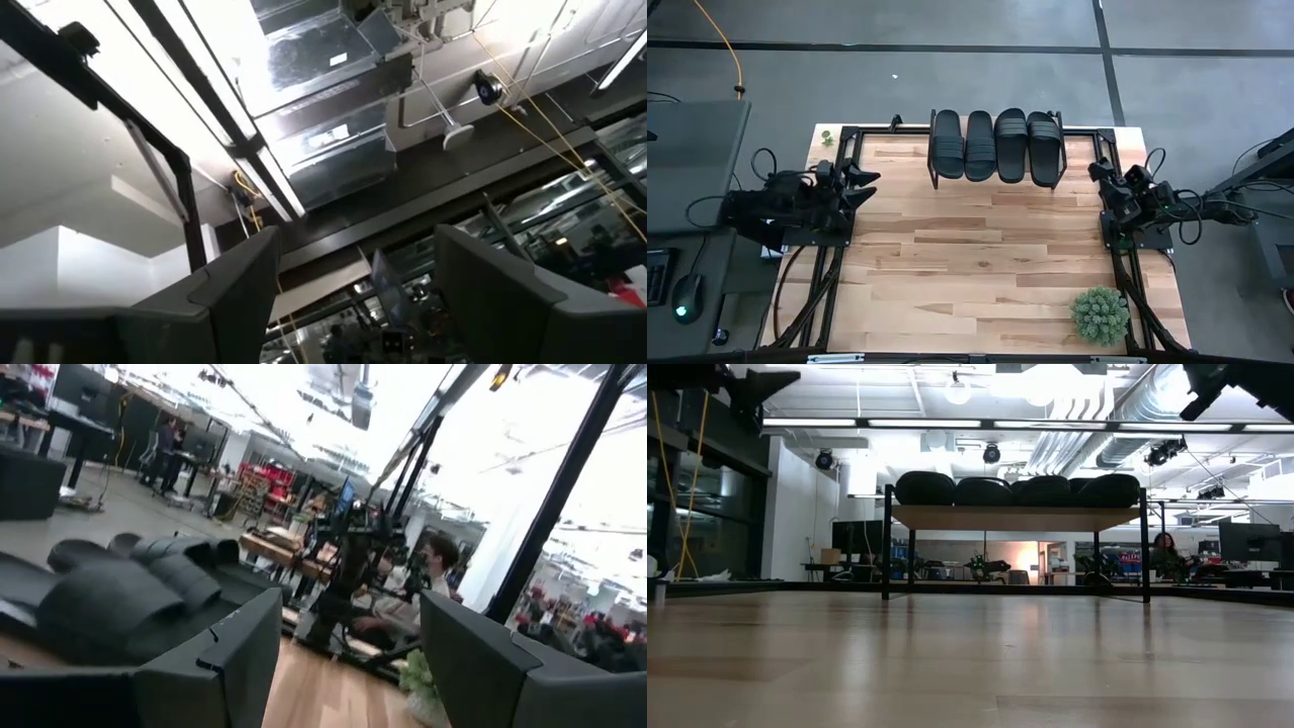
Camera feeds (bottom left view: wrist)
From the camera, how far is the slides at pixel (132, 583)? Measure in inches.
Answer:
10.9in
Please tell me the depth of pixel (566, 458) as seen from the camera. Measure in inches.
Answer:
28.2in
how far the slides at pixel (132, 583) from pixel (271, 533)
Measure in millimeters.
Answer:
2008mm
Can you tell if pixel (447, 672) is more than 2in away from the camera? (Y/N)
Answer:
Y
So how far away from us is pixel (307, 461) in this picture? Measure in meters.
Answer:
5.237m
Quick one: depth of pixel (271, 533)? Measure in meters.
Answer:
2.270m
